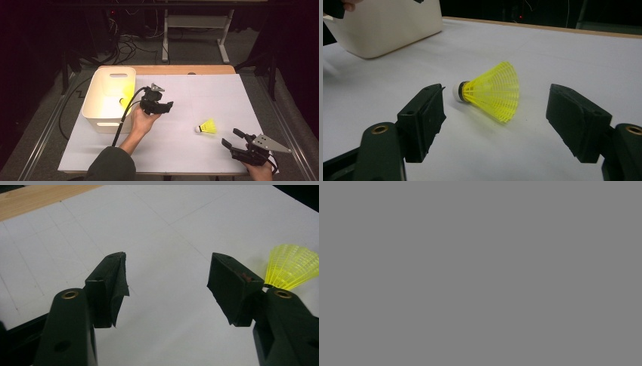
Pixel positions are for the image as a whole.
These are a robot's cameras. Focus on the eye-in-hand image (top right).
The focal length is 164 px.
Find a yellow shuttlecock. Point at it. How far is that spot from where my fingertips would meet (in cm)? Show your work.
Where the fingertips would meet: at (495, 100), depth: about 11.2 cm
Yellow shuttlecock: at (492, 91), depth: about 18.9 cm
Ahead = object depth - fingertip depth = 18.9 - 11.2 = 7.7 cm
Right of the fingertips: about 0.3 cm
Down from the fingertips: about -0.5 cm
Total distance = sqrt(ahead^2 + right^2 + down^2) = sqrt(7.7^2 + 0.3^2 + (-0.5)^2) = 7.7 cm
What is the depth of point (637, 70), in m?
0.244
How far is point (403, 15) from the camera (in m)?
0.370
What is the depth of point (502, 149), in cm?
15.6
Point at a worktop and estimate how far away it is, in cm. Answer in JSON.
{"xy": [564, 56], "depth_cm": 29.9}
